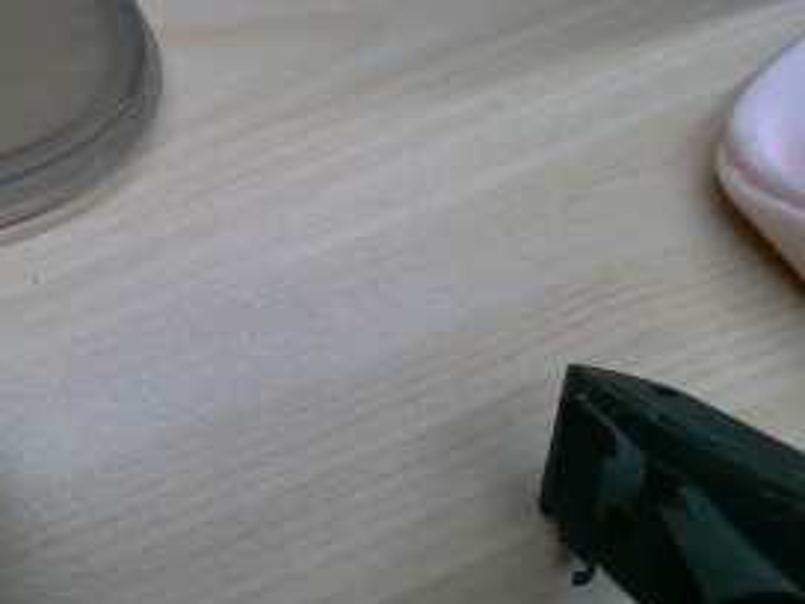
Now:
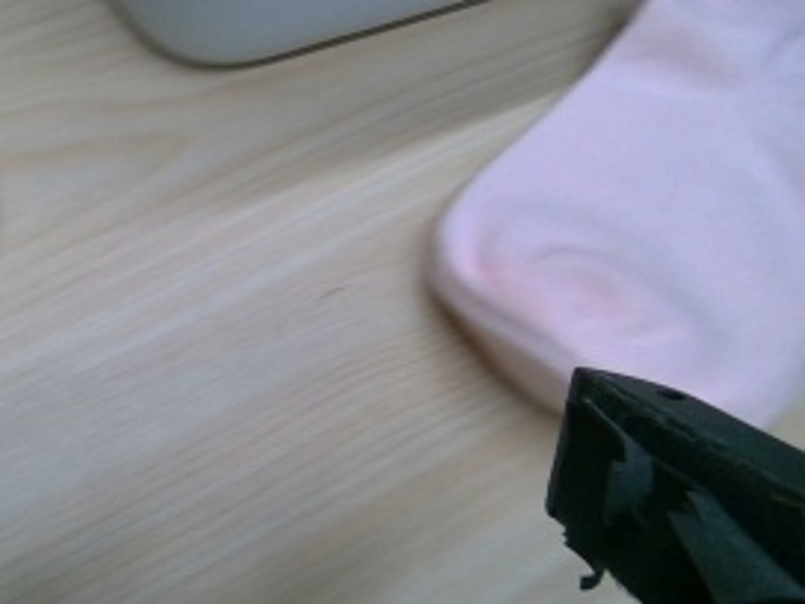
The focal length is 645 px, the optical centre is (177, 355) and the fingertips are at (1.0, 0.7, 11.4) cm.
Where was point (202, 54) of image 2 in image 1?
out of view
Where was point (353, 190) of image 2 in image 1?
[604, 82]
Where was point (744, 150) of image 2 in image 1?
out of view
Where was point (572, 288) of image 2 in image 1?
out of view
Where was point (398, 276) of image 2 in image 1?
[669, 182]
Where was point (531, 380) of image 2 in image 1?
out of view
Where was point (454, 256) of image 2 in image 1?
[756, 155]
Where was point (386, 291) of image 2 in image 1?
[655, 199]
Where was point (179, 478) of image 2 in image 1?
[394, 400]
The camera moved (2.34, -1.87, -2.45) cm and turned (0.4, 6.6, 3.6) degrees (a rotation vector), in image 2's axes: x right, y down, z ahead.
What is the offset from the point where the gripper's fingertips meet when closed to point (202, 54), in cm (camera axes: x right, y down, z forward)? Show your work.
In image 1: out of view, so can't triangulate
Estimated depth ≈ 18.0 cm
Right of the camera = (x − centre x) × depth ÷ focal length = (202 − 177) × 18.0 ÷ 645 = 0.7 cm
Down from the camera = (y − centre y) × depth ÷ focal length = (54 − 355) × 18.0 ÷ 645 = -8.4 cm
From the fingertips = (right, down, depth) − fingertips = (0.7, -8.4, 18.0) − (1.0, 0.7, 11.4) = (-0.3, -9.1, 6.6) cm
Between the fingers? no
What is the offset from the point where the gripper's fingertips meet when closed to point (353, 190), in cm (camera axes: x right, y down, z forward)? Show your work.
In image 1: (604, 82)
Lens distortion: small
Corrected for the turn = (604, 82) rotated by (-0.4, -6.6, -3.6) degrees = (487, 82)
Shift in x = 487 − 353 = 134 px
Pixels from centre = 487 − 177 = 310 px
Depth = (focal length × move right − pixels from centre × move ahead) ÷ shift = (645 × 2.34 − 310 × (-2.45)) ÷ 134 = (1509.3 − (-759.5)) ÷ 134 = 2268.8 ÷ 134 = 16.9 cm
Right of the camera = (x − centre x) × depth ÷ focal length = (353 − 177) × 16.9 ÷ 645 = 4.6 cm
Down from the camera = (y − centre y) × depth ÷ focal length = (190 − 355) × 16.9 ÷ 645 = -4.3 cm
From the fingertips = (right, down, depth) − fingertips = (4.6, -4.3, 16.9) − (1.0, 0.7, 11.4) = (3.6, -5.0, 5.5) cm
Between the fingers? no
